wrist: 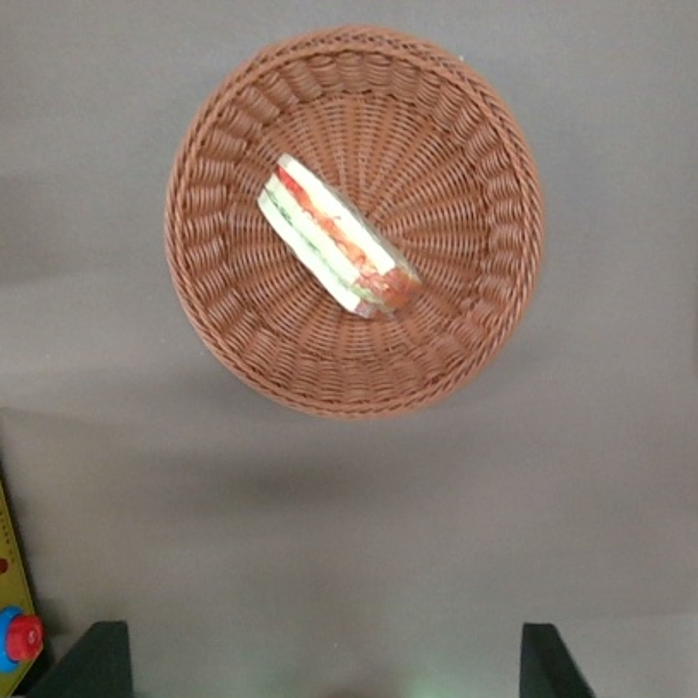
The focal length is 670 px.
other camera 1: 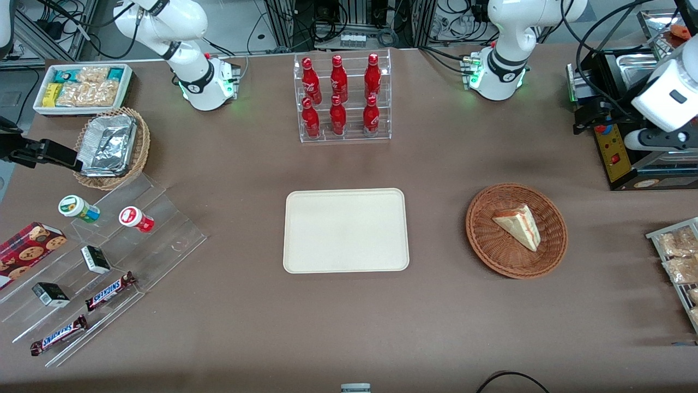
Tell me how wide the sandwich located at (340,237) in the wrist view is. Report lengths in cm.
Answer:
It's about 5.2 cm across.
